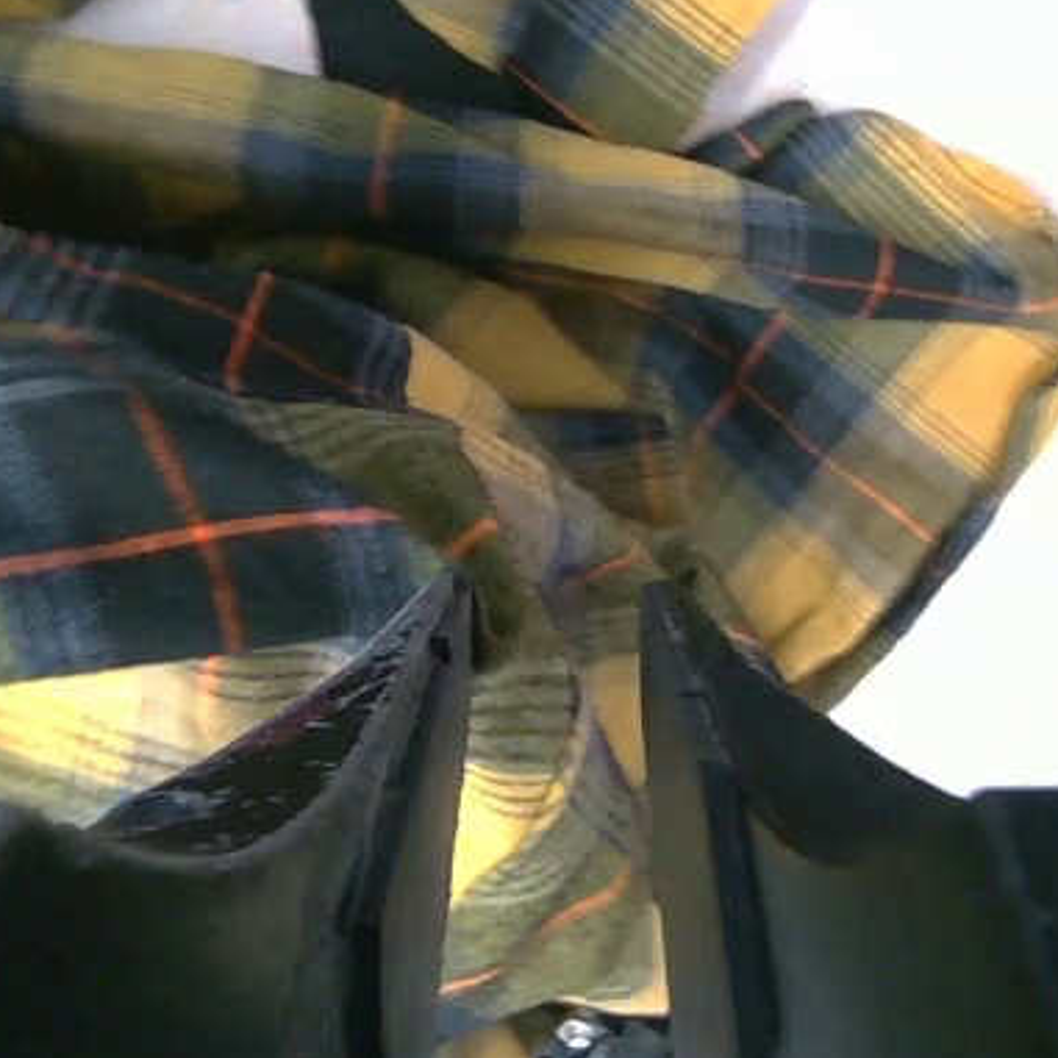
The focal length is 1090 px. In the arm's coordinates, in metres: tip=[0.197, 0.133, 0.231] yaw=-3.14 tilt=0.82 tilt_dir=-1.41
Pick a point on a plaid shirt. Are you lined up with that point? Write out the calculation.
Plaid shirt: at (267, 304)
Where the gripper would land if lowered straight down: (670, 465)
Gap right in the image ≈ -0.073 m
Gap up in the image ≈ 0.043 m
Image right, in the arm's axes = (cos(yaw), sin(yaw)) = (cos(-3.14), sin(-3.14)) = (-1.000, -0.002)
Image up, in the arm's axes = (-sin(yaw), cos(yaw)) = (0.002, -1.000)
Move = gap right × image right + gap up × image up = -0.073 × (-1.000, -0.002) + 0.043 × (0.002, -1.000) = (0.073, -0.043) m
Goal = tip + move = (0.197, 0.133) + (0.073, -0.043) = (0.270, 0.090) m
Distance to move = √(0.073² + (-0.043)²) = 0.085 m
Lined up (within 0.02 m)? 0.085 ≥ 0.02, so no
